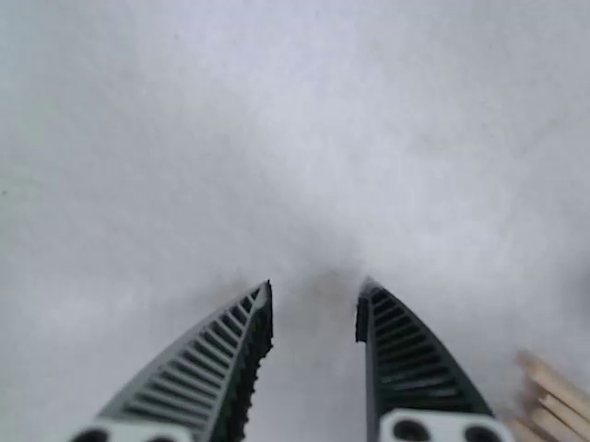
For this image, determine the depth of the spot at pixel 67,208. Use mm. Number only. 108
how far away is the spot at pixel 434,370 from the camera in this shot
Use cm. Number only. 8.6
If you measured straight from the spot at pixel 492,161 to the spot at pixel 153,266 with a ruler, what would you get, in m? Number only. 0.091
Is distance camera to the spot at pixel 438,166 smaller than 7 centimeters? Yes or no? no
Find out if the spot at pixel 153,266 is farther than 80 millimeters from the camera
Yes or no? yes
